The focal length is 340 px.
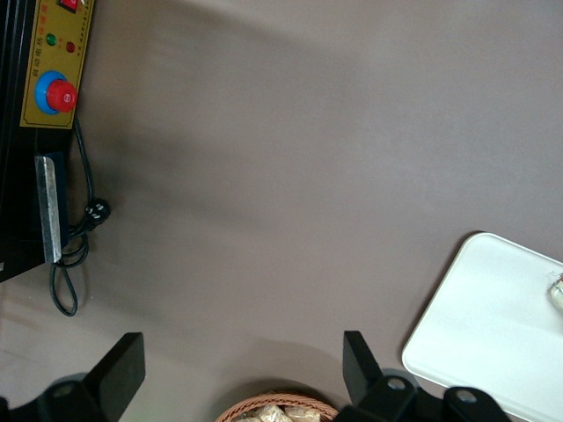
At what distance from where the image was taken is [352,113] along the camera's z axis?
478 mm

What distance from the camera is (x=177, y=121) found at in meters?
0.491

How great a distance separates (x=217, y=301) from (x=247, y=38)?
0.393 meters

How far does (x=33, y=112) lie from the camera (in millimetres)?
409

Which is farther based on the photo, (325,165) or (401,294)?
(401,294)

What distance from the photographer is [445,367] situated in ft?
1.793

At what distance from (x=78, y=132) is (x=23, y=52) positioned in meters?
0.141

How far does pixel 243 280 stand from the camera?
21.10 inches

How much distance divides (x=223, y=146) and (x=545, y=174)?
18.17 inches

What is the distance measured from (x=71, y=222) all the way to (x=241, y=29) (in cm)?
38.8

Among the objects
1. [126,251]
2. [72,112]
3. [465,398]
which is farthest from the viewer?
[126,251]

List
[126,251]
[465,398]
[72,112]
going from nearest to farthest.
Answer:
[465,398] < [72,112] < [126,251]

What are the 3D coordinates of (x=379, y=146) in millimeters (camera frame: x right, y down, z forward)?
(136, -99, 484)

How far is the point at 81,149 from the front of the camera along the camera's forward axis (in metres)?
0.504

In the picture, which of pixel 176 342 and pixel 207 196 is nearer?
pixel 207 196

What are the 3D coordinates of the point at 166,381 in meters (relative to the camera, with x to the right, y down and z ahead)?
(-0.201, 0.286, 0.582)

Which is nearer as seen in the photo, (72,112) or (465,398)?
(465,398)

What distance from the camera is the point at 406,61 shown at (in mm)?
460

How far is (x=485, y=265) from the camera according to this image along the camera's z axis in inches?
19.88

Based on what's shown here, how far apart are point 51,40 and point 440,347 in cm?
68.5

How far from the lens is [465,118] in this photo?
47.1 centimetres

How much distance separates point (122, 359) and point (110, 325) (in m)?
0.529

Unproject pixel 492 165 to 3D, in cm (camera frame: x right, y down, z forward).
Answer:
(29.6, -7.1, 48.2)
